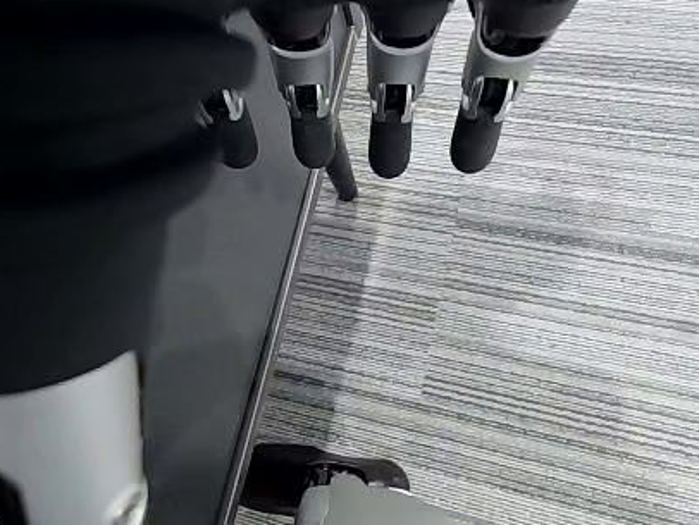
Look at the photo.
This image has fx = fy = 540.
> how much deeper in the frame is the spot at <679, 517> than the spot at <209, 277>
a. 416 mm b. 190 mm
b. 190 mm
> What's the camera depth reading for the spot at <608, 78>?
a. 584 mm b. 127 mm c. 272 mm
a. 584 mm
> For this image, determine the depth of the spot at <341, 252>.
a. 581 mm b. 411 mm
a. 581 mm
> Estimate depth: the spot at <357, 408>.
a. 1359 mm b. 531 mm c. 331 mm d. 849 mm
b. 531 mm
